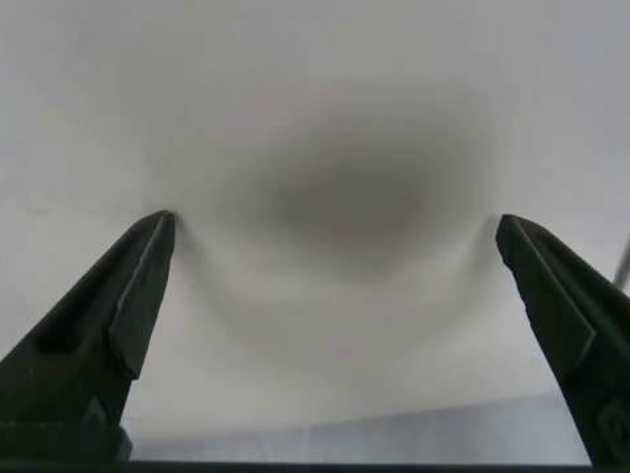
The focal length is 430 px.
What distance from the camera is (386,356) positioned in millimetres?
216

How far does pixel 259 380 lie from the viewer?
9.08 inches

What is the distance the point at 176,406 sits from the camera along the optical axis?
272 millimetres

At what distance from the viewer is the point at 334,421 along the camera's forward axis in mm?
314

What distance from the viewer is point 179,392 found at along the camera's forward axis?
9.72 inches
